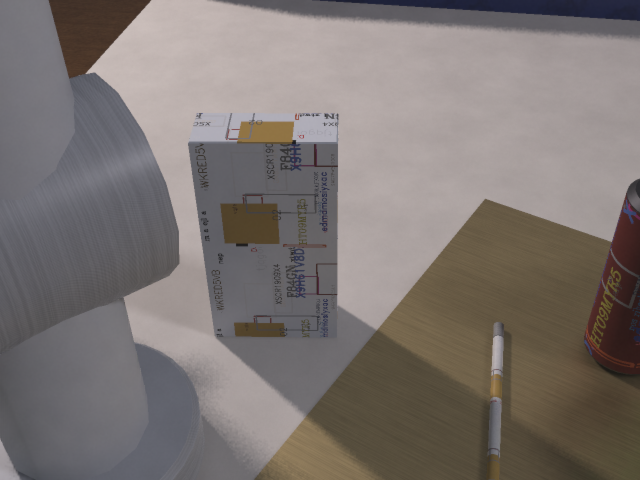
<question>Which is farther from the spot the photo was taken from, the box at 268,221 or the point at 140,150?</question>
<answer>Comparing the point at 140,150 and the box at 268,221, the more distant object is the box at 268,221.</answer>
<question>Based on this photo, what's the distance between the box at 268,221 and the point at 89,282?</question>
<answer>The vector from the box at 268,221 to the point at 89,282 has a length of 16.6 cm.</answer>
<question>Estimate the distance that separates the point at 486,172 and the point at 155,197.</question>
<answer>The point at 486,172 and the point at 155,197 sit about 43.9 cm from each other.</answer>
<question>Verify: the point at 486,172 has smaller depth from the camera than the point at 155,197.</question>
<answer>no</answer>
<question>Say which is more distant from the camera: the point at 318,420 or the point at 89,282.</question>
<answer>As for the point at 318,420 and the point at 89,282, the farther away is the point at 318,420.</answer>
<question>From where this photo was taken, how far away is the point at 18,467?</question>
<answer>Seen from the camera, the point at 18,467 lies at a depth of 42.7 cm.</answer>
